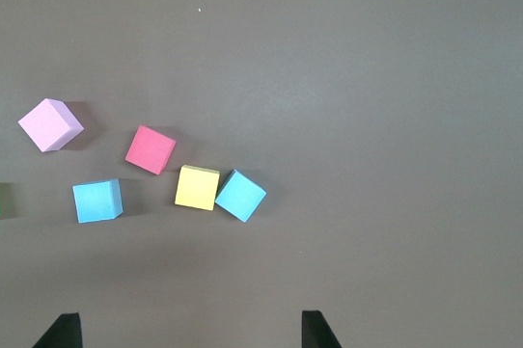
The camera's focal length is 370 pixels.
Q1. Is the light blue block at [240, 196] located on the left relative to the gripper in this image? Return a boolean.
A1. False

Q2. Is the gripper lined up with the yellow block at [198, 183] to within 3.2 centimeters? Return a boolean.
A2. True

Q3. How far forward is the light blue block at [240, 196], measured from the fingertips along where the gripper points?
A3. 17.0 inches

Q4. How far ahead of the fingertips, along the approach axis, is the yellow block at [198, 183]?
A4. 17.3 inches

